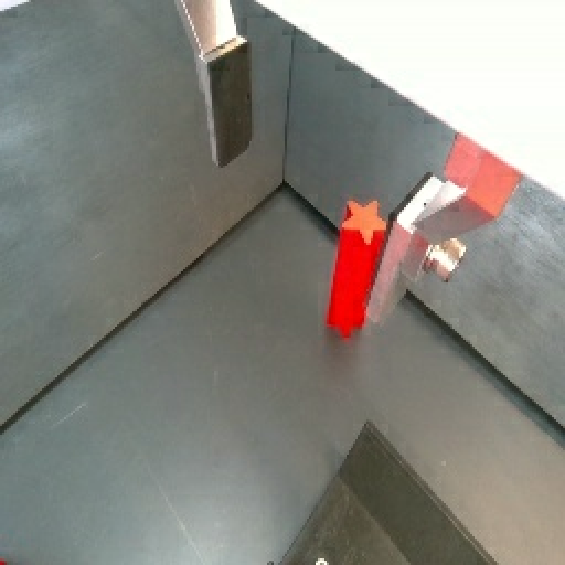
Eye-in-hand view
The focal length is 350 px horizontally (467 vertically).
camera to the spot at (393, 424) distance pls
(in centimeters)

28.6 centimeters.

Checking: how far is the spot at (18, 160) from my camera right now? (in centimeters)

Approximately 27.6 centimeters.

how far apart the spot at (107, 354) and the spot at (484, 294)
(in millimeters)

That's roughly 341 millimeters.

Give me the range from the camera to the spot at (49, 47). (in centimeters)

Estimated at 28.4 centimeters.

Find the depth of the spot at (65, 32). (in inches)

I'd estimate 11.4 inches.

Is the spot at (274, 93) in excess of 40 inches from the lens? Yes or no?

no

